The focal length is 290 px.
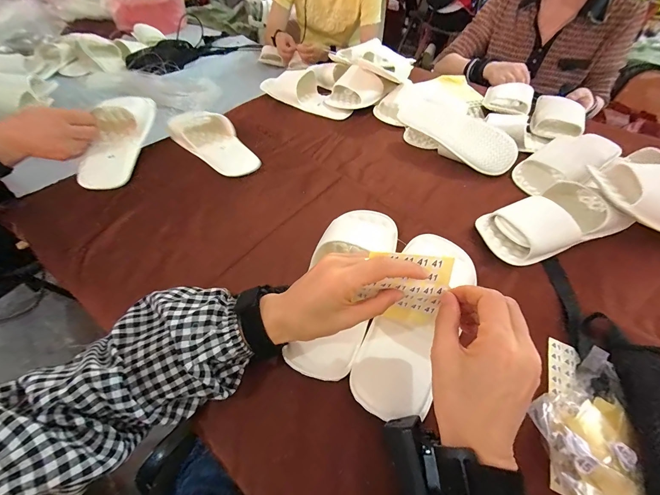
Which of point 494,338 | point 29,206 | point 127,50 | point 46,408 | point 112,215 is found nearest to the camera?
point 494,338

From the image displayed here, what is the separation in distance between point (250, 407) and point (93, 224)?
0.56 meters

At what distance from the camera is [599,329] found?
35.2 centimetres

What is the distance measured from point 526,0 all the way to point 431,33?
5.811 feet

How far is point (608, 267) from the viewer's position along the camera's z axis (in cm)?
43.2

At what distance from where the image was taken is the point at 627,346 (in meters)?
0.33

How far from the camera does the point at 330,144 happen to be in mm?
604

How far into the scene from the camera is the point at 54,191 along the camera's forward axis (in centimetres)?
50.8

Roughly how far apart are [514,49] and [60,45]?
4.676 ft

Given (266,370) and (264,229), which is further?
(264,229)

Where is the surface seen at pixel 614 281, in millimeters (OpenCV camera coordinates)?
(402, 48, 419)

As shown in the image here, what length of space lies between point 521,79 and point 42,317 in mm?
1717

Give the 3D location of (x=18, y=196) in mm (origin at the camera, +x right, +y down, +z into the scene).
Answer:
(-521, -86, 482)

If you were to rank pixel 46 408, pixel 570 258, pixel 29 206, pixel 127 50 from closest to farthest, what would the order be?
pixel 46 408 → pixel 570 258 → pixel 29 206 → pixel 127 50

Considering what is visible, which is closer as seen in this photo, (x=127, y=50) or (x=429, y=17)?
(x=127, y=50)

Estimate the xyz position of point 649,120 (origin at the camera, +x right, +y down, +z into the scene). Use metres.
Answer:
(1.047, -0.417, 0.975)

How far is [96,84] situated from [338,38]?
0.90 m

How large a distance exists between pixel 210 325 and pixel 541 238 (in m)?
0.43

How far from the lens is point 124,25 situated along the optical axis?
114.7 centimetres

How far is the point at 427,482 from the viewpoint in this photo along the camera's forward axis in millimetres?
227

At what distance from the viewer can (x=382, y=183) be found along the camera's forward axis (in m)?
0.53

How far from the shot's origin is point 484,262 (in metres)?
0.42

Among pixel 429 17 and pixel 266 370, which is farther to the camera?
pixel 429 17
